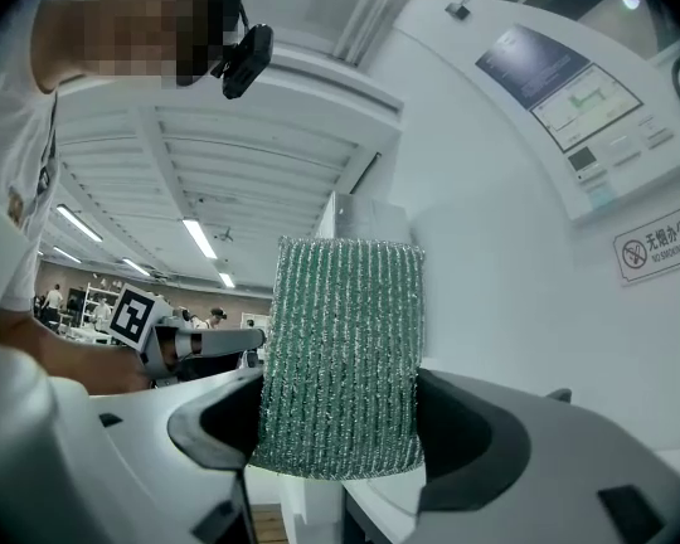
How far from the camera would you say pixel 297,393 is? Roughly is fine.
8 centimetres or so.
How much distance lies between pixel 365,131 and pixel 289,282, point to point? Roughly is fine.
~142 centimetres
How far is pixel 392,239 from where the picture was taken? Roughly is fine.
That's 79 centimetres.
